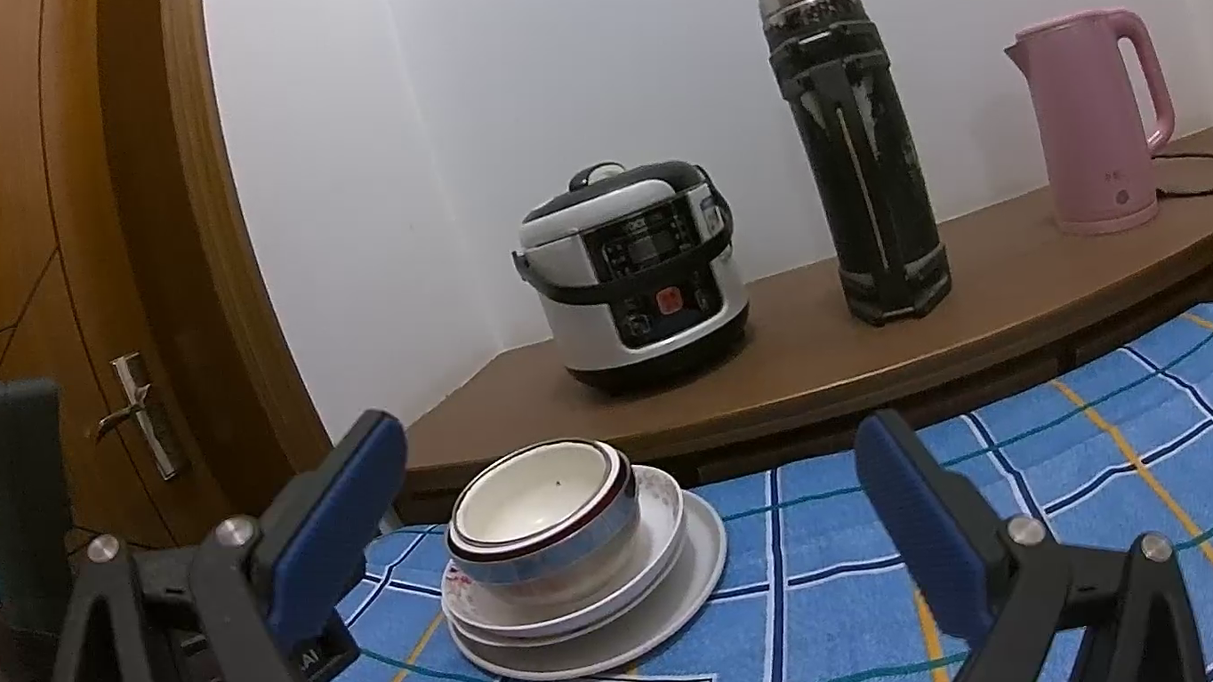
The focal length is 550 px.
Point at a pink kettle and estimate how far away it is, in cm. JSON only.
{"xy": [1080, 140], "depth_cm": 41.0}
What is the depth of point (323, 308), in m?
0.56
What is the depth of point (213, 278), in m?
0.43
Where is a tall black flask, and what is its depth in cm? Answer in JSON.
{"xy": [828, 52], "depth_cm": 42.3}
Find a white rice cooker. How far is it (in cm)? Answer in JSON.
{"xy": [630, 268], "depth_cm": 49.0}
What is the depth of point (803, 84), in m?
0.45
